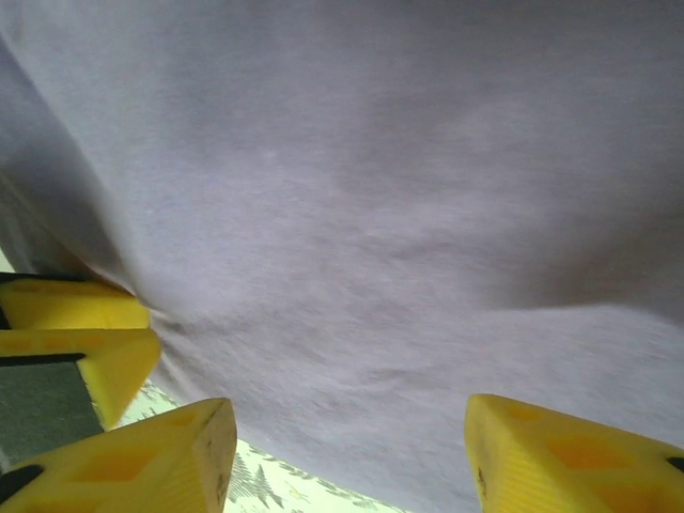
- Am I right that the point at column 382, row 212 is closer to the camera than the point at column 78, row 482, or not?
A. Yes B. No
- B
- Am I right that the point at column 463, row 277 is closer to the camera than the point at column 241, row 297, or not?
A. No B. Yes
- B
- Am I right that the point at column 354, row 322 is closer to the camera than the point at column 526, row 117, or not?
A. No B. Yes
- A
